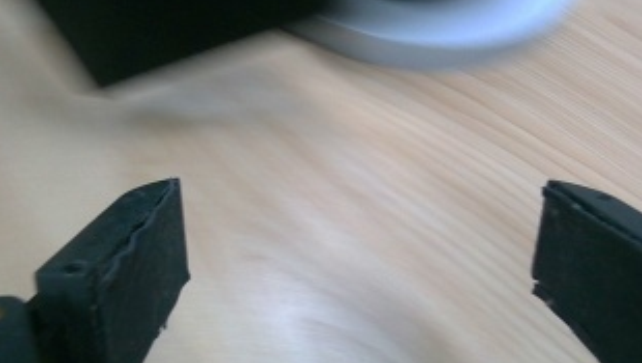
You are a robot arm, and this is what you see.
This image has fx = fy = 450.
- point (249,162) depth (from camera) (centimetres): 16.7
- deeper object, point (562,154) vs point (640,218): point (562,154)
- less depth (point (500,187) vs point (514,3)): point (500,187)
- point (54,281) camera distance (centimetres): 6.0
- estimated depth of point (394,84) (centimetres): 19.4
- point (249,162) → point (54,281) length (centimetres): 10.9
